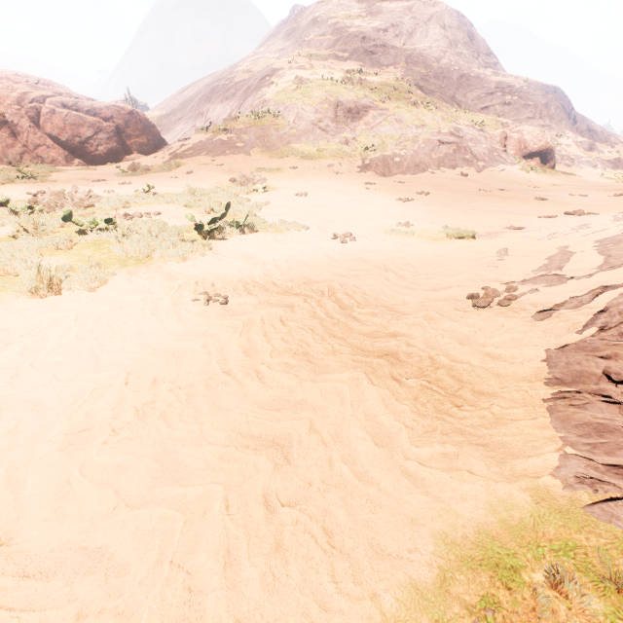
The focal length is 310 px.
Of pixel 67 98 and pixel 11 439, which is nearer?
pixel 11 439

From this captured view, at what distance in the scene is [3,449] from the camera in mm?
1930

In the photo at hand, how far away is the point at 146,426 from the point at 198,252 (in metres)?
3.84

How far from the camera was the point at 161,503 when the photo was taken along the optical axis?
5.57ft

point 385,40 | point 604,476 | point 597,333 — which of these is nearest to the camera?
point 604,476

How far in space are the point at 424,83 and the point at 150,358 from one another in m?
47.4

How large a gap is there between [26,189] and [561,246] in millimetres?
14639

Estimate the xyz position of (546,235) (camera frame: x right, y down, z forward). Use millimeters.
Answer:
(4160, -1352, 5512)

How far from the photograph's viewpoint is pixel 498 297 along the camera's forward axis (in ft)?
11.3

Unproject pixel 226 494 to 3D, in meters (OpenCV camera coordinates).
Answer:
(-0.47, 1.02, 1.73)

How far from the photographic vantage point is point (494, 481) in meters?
1.70

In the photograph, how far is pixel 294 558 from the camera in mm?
1454

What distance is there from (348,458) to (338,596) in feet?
2.34

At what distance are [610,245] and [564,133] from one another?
1828 inches

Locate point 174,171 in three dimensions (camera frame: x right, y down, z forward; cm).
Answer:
(-711, -726, 1619)

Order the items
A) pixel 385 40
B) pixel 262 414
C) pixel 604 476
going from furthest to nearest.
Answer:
pixel 385 40 > pixel 262 414 > pixel 604 476

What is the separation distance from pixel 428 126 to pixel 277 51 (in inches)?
1782

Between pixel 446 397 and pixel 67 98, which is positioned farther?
pixel 67 98

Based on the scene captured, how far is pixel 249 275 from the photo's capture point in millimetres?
4570

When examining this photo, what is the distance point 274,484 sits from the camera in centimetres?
180

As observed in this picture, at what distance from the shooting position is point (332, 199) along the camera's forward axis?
36.6 ft

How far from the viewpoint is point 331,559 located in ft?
4.75

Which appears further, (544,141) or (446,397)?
(544,141)
